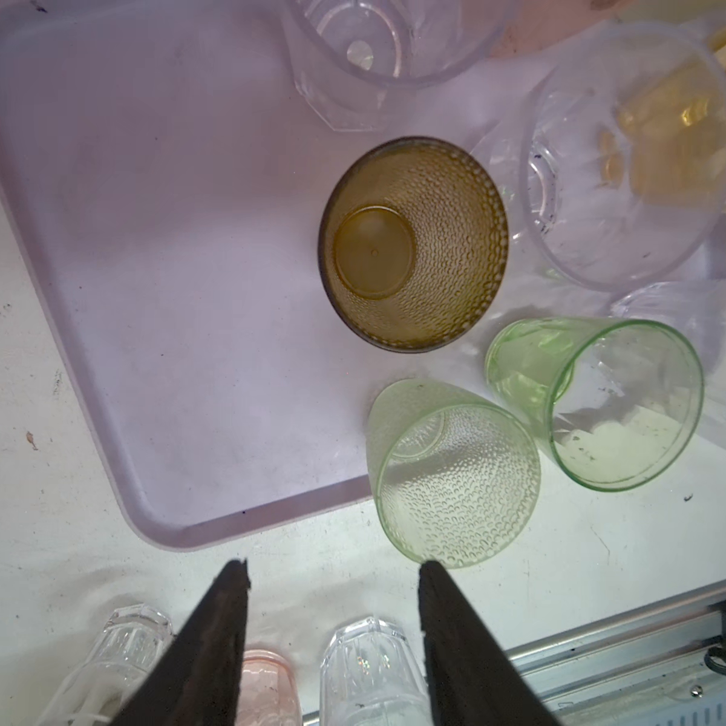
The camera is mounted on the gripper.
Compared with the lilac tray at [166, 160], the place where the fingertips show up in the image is lower.
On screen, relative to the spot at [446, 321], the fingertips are lower.
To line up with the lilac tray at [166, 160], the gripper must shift left.
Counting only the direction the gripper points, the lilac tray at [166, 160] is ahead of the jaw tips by 6.5 inches.
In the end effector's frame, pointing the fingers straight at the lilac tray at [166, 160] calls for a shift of 3.2 inches left and 3.1 inches up.
